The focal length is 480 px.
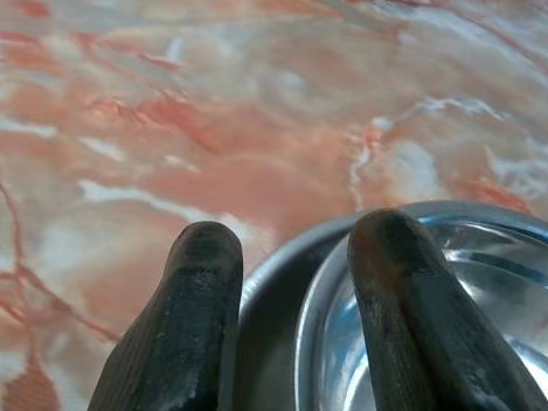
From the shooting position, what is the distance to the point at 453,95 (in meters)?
0.345

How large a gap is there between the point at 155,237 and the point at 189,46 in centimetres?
16.2

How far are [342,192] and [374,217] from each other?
0.137 metres

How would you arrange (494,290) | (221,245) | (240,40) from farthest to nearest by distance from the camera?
(240,40), (494,290), (221,245)

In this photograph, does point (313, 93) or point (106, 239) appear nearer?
point (106, 239)

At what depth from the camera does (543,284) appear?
6.62 inches

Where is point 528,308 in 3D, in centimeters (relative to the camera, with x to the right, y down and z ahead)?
(9.1, 3.7, 17.1)

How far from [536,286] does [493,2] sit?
0.477 meters

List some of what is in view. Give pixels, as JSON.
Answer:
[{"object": "large bowl", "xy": [268, 325]}]

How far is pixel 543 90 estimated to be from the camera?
0.395 m

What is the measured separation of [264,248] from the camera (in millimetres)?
198

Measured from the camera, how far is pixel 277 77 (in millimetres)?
301

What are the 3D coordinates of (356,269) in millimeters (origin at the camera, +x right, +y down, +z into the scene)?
(17, 13, 97)

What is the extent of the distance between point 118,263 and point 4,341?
0.150 ft

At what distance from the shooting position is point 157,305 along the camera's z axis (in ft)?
0.228

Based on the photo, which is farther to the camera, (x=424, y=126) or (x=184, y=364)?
(x=424, y=126)

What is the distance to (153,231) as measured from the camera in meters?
0.191

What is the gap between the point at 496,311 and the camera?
0.173 m
